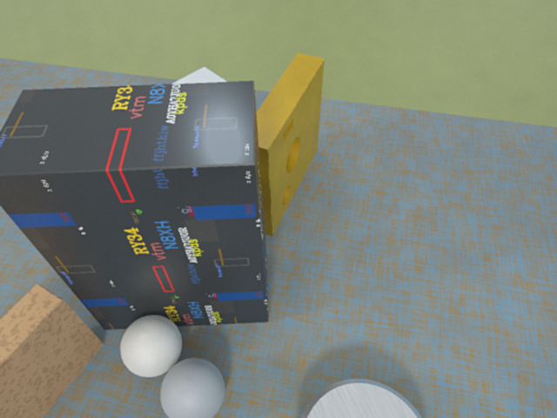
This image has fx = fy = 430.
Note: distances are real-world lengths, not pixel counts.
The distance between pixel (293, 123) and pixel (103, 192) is 18cm.
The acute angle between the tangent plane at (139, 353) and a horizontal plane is 35°.
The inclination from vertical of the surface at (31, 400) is 0°.
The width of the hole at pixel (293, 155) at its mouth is 3cm.
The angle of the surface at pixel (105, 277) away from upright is 0°.
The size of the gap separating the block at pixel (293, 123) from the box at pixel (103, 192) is 2cm.
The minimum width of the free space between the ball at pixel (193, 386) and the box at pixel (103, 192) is 3cm.
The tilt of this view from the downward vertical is 38°.
